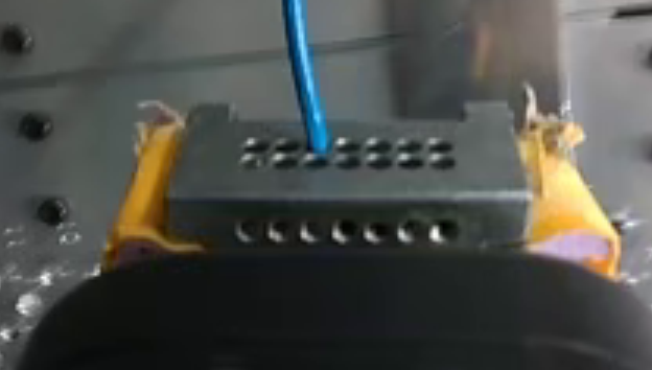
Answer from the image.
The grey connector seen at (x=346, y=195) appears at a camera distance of 4.6 in.
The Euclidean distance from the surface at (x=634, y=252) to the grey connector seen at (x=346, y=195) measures 8.8 in.
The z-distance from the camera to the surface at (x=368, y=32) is 12.2 in.
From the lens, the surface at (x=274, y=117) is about 12.6 in away.
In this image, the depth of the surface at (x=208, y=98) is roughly 12.6 in.
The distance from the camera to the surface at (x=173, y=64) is 12.6 in.
